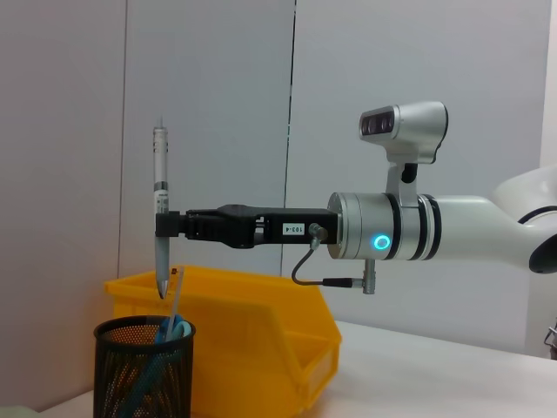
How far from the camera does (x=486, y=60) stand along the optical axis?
808 mm

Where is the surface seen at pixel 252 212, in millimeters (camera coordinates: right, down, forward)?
(-18, 1, 468)

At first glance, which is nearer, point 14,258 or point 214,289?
point 14,258

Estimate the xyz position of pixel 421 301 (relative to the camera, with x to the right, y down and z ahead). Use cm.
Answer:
(24.0, 14.7, 86.1)

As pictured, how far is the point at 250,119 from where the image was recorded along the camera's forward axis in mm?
831

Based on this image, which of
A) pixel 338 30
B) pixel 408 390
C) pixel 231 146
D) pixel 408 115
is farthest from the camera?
pixel 338 30

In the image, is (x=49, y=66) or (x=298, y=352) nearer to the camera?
(x=49, y=66)

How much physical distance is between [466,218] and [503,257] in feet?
0.193

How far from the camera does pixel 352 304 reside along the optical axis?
90.9 centimetres

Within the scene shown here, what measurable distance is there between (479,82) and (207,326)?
57.5cm

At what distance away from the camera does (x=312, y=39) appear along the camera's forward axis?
0.921m

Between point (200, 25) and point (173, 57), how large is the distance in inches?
2.97

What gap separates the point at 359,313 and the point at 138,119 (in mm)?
506

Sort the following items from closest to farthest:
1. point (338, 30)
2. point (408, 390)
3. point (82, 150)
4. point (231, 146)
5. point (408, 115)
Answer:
1. point (408, 115)
2. point (82, 150)
3. point (408, 390)
4. point (231, 146)
5. point (338, 30)

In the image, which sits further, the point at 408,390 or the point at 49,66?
the point at 408,390

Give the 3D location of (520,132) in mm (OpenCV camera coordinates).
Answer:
(367, -117, 795)

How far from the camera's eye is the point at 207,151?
73.4 centimetres

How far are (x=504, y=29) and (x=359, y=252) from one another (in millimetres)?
518

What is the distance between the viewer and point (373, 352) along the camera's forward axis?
0.752 meters

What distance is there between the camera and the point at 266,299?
2.023ft

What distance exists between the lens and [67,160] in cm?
52.4

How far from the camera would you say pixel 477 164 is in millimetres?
819

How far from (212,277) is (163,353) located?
0.229 meters
